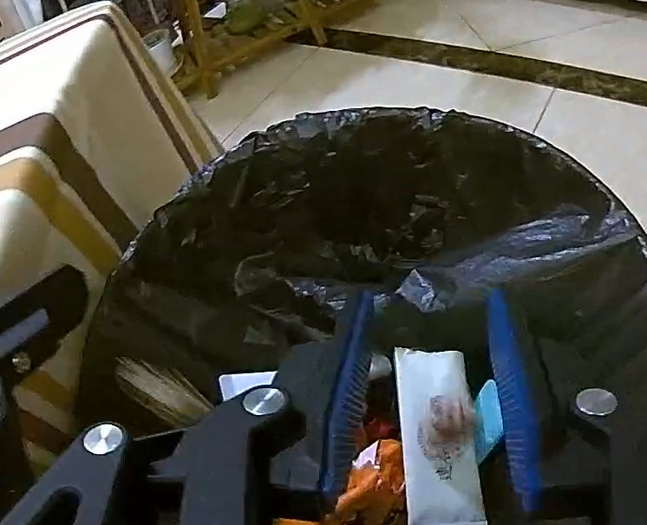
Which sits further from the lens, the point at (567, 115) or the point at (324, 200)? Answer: point at (567, 115)
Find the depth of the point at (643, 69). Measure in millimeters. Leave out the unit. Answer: 1031
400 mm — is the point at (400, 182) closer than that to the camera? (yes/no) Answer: yes
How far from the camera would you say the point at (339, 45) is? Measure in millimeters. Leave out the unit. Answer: 1390
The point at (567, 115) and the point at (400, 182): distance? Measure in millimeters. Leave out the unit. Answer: 872
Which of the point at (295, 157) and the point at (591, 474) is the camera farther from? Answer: point at (295, 157)
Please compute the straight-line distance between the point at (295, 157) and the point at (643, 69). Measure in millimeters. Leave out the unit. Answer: 1112
